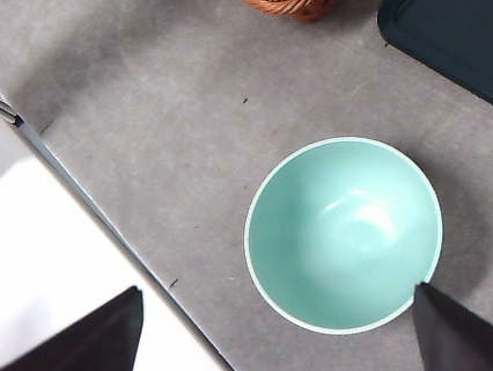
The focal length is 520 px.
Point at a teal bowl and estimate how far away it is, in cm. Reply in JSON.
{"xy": [343, 232], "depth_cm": 36.3}
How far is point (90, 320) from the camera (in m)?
0.103
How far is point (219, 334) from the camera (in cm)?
37.2
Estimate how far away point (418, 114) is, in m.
0.377
